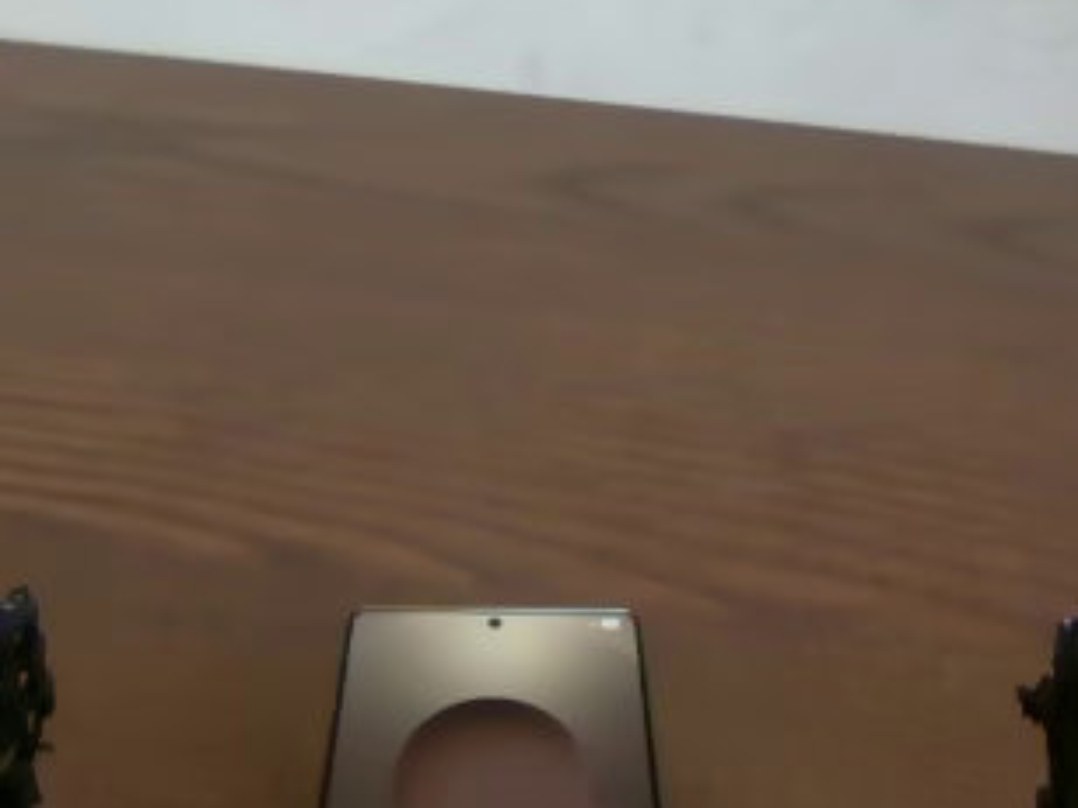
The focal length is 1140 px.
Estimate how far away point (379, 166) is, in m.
0.528
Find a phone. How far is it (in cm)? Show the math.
Location: (495, 785)
Edge pixels: (330, 757), (652, 757)
Size in the image = 652 − 330 = 322 px
Real size ≈ 7.7 cm
Distance = focal length × real size / size in the image = 1140 × 7.7 / 322 = 27.3 cm
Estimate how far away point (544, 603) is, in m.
0.315
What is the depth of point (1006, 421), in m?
0.402
